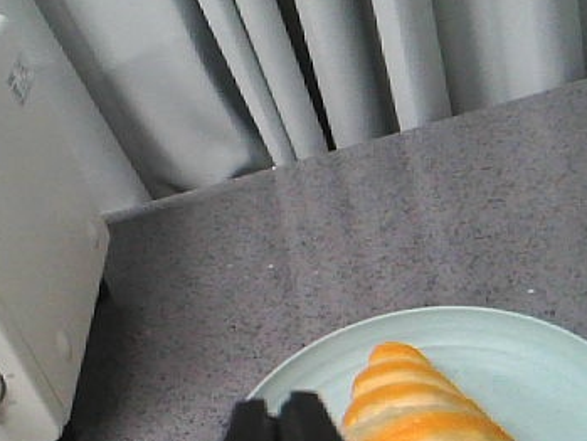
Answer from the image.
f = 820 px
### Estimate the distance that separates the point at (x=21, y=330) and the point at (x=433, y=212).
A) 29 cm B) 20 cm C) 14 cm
A

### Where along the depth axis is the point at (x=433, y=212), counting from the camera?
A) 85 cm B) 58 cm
B

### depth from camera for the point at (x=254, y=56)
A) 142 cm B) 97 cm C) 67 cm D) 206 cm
C

